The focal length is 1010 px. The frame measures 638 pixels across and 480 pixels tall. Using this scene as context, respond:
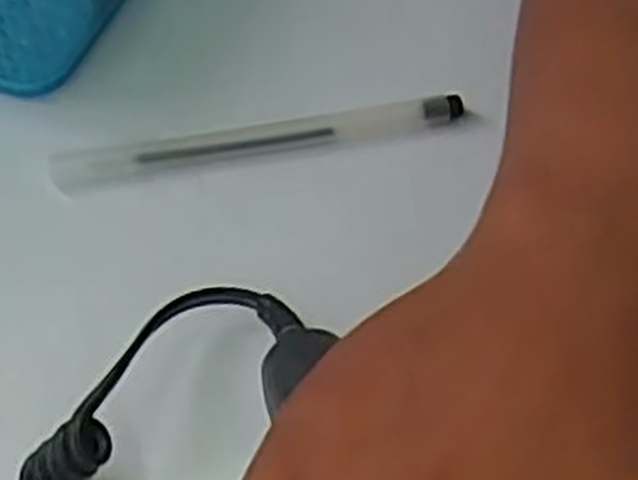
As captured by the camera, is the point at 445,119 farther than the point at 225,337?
Yes

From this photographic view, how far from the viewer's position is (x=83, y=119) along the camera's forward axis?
1.209 feet

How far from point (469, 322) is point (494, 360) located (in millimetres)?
11

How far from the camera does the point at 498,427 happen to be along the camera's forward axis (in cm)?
20.0

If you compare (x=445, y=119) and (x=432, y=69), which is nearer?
(x=445, y=119)

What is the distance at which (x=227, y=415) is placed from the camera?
0.957 feet

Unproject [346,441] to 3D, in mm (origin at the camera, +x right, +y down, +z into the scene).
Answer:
(5, 40, 208)

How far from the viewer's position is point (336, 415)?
21.3 centimetres

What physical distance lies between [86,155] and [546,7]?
15.7 centimetres

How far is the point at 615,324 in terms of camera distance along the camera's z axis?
0.704ft

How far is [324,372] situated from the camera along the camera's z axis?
8.83 inches

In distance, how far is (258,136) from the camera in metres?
0.343

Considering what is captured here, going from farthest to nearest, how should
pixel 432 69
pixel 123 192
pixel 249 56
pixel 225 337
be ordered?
pixel 432 69
pixel 249 56
pixel 123 192
pixel 225 337

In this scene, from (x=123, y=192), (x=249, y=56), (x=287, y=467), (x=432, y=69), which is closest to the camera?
(x=287, y=467)

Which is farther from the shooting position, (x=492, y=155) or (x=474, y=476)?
(x=492, y=155)

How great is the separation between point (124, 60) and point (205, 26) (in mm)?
48

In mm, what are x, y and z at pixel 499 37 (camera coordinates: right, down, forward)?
(88, -99, 496)

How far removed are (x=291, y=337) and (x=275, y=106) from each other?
0.700 feet

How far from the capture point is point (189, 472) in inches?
11.08

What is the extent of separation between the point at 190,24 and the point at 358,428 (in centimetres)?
25.8

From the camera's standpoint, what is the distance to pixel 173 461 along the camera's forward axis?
0.923ft

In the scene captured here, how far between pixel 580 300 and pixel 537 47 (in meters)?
0.118

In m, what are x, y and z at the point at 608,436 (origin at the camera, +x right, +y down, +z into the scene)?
(0.054, 0.036, 0.197)
